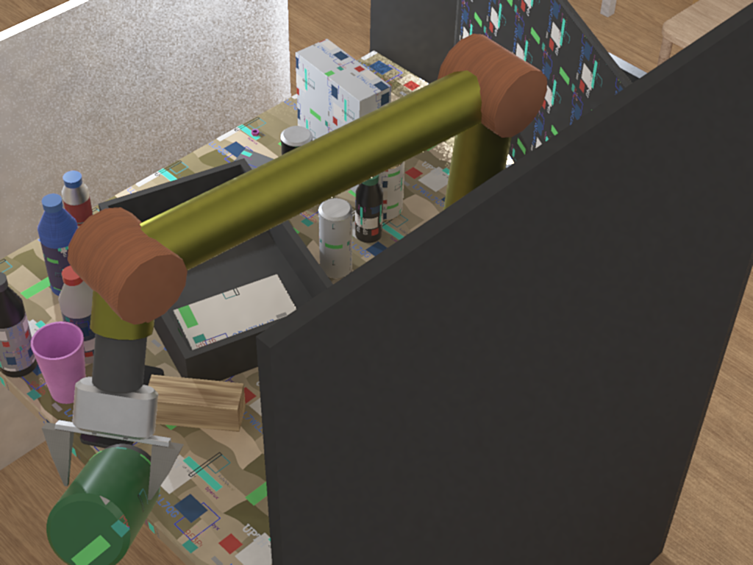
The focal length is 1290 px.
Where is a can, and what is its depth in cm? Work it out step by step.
Pixel: (335, 237)
Endpoints: (319, 238), (351, 238)
Span in the image = 351 - 319 = 32 px
Actual span ≈ 5.1 cm
Depth = focal length · actual span / span in the image = 1290 · 5.1 / 32 = 205.6 cm
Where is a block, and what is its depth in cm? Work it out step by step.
Pixel: (198, 403)
Endpoints: (193, 426), (198, 379)
Span in the image = √((198 - 193)² + (426 - 379)²) = 47 px
Actual span ≈ 6.8 cm
Depth = focal length · actual span / span in the image = 1290 · 6.8 / 47 = 186.6 cm
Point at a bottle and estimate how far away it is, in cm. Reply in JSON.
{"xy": [369, 210], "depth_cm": 210.5}
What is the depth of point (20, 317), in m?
1.865
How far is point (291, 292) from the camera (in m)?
2.067
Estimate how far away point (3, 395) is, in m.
2.722
